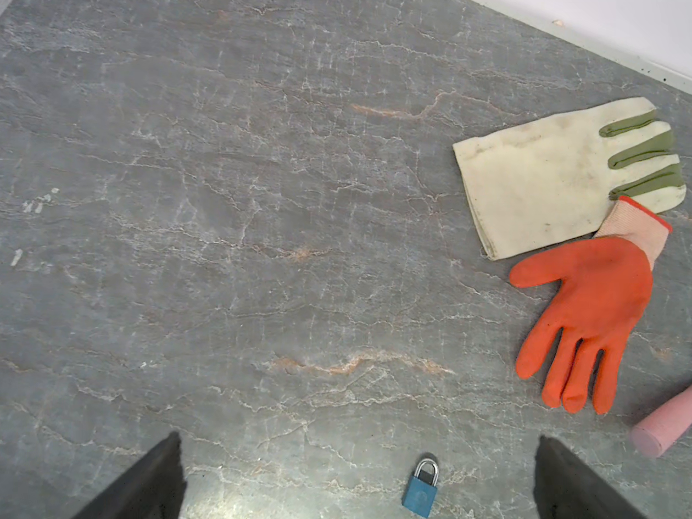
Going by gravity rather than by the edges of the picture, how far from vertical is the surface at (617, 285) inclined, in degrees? Around 84 degrees.
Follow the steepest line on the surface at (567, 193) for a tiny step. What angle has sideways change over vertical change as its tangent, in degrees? Around 83 degrees.
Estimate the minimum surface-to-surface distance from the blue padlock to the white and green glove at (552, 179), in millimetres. Around 189 mm.
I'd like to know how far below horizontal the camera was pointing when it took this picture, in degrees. Around 78 degrees.
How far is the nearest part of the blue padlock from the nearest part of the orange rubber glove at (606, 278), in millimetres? Around 109 mm.
